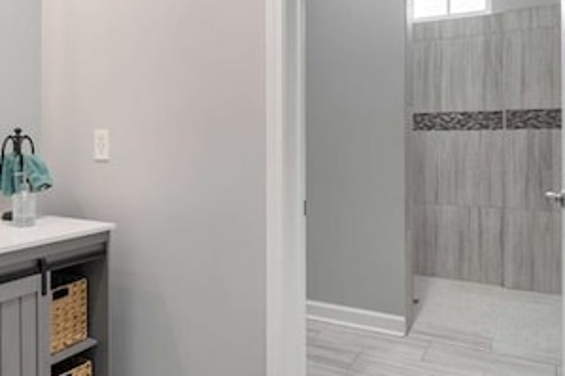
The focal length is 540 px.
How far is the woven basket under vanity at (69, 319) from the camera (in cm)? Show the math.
Edge pixels: (68, 282), (68, 348)
Real size ≈ 23.5 cm
Size in pixels = 348 − 282 = 66 px
Distance = focal length × real size / size in pixels = 540 × 23.5 / 66 = 192.3 cm
